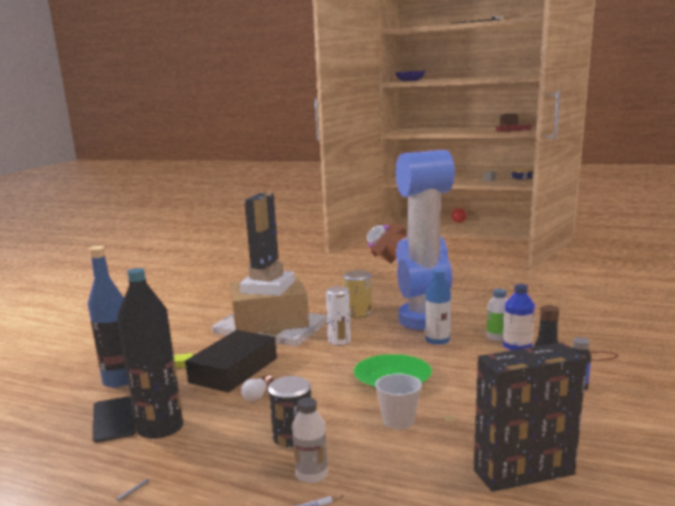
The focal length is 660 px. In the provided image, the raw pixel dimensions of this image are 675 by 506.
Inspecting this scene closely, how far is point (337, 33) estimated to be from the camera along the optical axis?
7.224ft

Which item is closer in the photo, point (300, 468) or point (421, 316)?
point (300, 468)

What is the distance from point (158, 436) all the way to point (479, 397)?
0.586 m

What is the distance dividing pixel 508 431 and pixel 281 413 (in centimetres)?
37.6

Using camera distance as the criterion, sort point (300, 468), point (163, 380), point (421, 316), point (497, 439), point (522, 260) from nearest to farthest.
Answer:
point (497, 439) → point (300, 468) → point (163, 380) → point (421, 316) → point (522, 260)

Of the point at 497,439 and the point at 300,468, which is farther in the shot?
the point at 300,468

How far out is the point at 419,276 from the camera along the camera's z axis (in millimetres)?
1590

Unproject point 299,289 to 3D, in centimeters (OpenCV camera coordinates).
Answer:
(-9.5, 9.1, 162.8)

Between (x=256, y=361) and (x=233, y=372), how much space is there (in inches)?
3.30

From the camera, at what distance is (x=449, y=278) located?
5.278 feet

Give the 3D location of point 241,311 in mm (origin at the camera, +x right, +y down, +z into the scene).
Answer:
(-231, 141, 1575)

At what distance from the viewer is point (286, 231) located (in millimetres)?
2665

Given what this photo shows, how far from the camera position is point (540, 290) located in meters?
1.863

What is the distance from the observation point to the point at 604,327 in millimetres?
1592

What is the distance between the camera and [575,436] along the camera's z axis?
3.296ft

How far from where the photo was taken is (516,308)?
1458 millimetres

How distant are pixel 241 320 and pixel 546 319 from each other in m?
0.761

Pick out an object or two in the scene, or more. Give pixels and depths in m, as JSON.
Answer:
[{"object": "can", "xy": [338, 315], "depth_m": 1.524}, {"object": "bottle", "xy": [519, 319], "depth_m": 1.461}, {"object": "phone", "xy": [112, 419], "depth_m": 1.233}]
